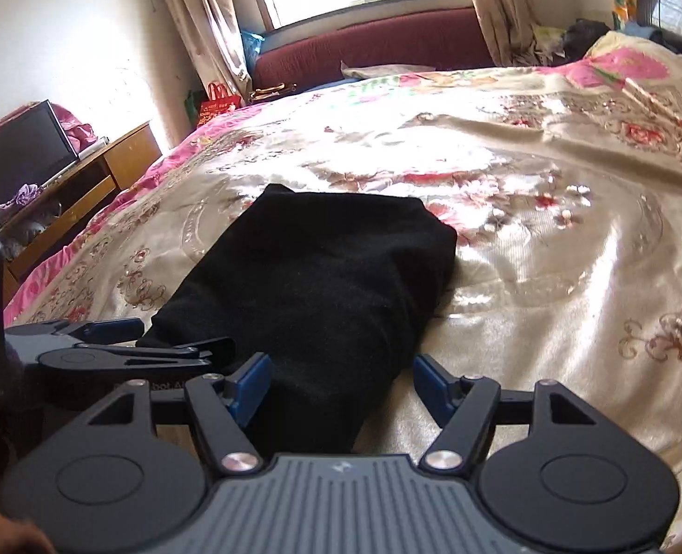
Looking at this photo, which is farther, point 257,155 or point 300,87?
point 300,87

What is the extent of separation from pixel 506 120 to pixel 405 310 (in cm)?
57.5

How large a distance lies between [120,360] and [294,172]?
0.510 metres

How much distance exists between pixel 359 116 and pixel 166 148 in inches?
76.66

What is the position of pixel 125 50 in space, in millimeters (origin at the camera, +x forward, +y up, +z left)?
(1622, 1523, 1452)

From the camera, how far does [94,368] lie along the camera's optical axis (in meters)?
0.123

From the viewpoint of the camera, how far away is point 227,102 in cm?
213.4

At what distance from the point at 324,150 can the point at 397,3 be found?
6.354 ft

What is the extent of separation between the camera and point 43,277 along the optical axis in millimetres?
607

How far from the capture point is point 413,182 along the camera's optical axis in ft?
1.531

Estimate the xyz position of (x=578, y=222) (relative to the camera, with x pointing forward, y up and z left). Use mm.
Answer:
(315, 60, -262)

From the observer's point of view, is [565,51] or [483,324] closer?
[483,324]

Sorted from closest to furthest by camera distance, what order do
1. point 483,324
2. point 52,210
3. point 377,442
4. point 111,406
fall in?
point 111,406, point 377,442, point 483,324, point 52,210

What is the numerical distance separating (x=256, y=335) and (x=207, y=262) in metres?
0.101

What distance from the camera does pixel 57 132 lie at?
121.1 centimetres

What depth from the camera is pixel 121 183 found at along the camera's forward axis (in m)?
1.315

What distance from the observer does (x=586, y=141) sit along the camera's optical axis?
17.78 inches

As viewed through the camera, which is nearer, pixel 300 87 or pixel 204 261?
pixel 204 261

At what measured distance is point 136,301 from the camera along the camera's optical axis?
1.381 ft

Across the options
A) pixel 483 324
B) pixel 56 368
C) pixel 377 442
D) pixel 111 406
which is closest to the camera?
pixel 111 406

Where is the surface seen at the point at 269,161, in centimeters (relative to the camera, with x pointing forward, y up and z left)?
(66.6, 23.4, 14.5)

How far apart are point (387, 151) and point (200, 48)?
7.418ft

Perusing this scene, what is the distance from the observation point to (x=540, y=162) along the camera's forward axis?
432mm
